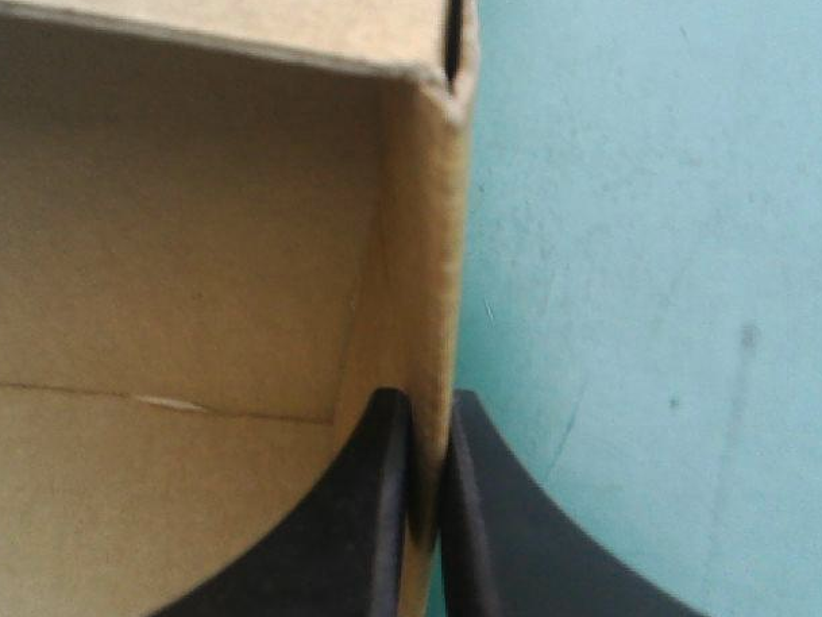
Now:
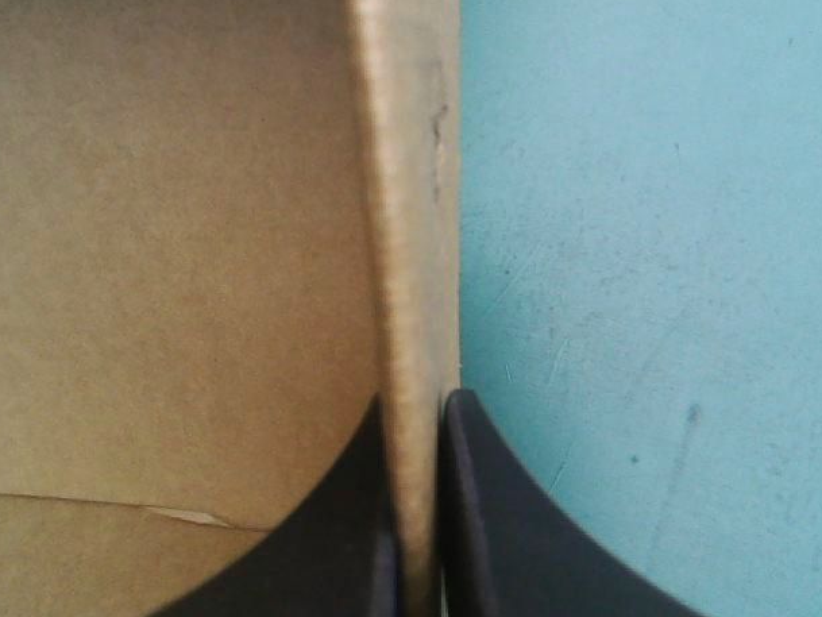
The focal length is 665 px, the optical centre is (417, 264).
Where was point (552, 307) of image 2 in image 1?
[544, 222]
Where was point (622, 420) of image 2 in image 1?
[651, 354]
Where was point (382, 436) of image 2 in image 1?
on the gripper
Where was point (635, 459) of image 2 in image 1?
[674, 403]
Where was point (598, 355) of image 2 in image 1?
[609, 275]
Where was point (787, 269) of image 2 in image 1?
out of view
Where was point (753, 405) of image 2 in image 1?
out of view
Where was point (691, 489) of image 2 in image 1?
[760, 439]
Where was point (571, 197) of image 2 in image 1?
[558, 97]
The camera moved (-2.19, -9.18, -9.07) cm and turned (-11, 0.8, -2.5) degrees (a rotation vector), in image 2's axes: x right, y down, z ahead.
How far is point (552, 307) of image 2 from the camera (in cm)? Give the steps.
In image 1: (544, 222)
Lens distortion: small
Without the rotation = (544, 222) rotated by (11, -0.8, 2.5) degrees = (543, 97)
Parallax in y = 97 - 307 = -210 px
Pixels from centre = 97 - 264 = -167 px
Depth = (focal length * move down - pixels from centre * move ahead) / parallax = (665 * (-9.18) - (-167) * (-9.07)) / (-210) = (-6104.7 - 1514.69) / (-210) = -7619.39 / (-210) = 36.3 cm
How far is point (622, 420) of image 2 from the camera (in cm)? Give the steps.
In image 1: (651, 354)
Lens distortion: small
Without the rotation = (651, 354) rotated by (11, -0.8, 2.5) degrees = (637, 235)
Parallax in y = 235 - 420 = -185 px
Pixels from centre = 235 - 264 = -29 px
Depth = (focal length * move down - pixels from centre * move ahead) / parallax = (665 * (-9.18) - (-29) * (-9.07)) / (-185) = (-6104.7 - 263.03) / (-185) = -6367.73 / (-185) = 34.4 cm
